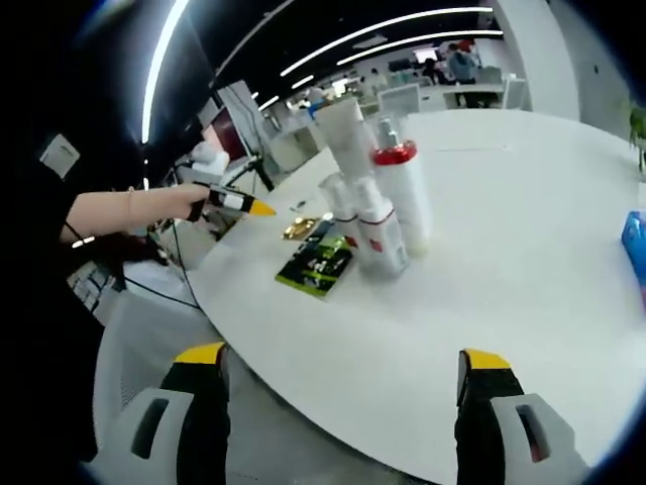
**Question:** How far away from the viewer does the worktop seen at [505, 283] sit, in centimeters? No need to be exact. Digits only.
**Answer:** 17

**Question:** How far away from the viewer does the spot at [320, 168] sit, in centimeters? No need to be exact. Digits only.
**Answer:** 67

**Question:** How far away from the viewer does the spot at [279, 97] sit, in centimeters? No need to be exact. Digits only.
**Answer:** 398

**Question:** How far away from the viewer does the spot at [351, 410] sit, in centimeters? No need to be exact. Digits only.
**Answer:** 15

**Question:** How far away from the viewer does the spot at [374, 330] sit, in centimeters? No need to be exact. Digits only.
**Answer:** 20

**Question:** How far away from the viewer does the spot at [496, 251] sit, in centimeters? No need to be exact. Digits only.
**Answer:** 20

